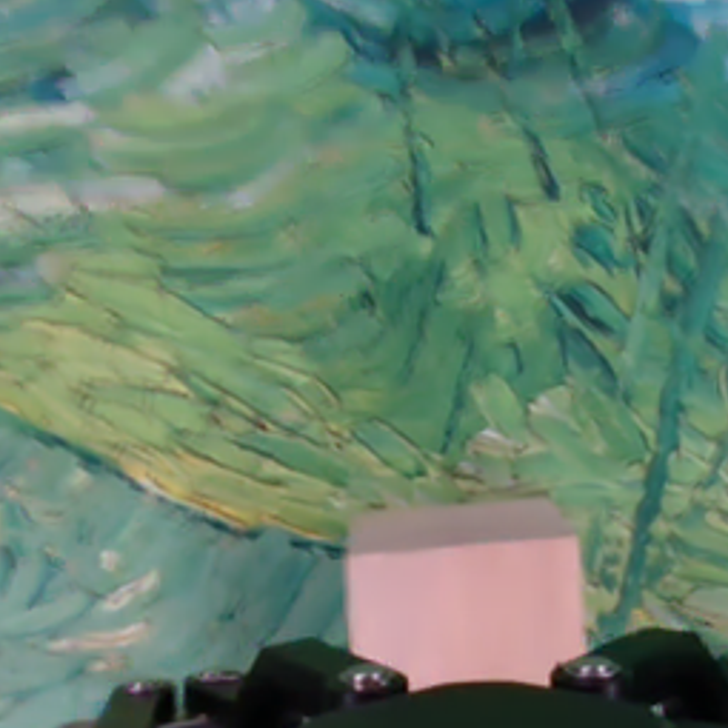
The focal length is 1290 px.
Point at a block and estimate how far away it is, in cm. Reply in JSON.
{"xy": [461, 572], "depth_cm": 32.6}
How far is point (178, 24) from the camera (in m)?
0.372
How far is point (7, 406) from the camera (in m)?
0.372
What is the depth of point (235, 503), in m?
0.378
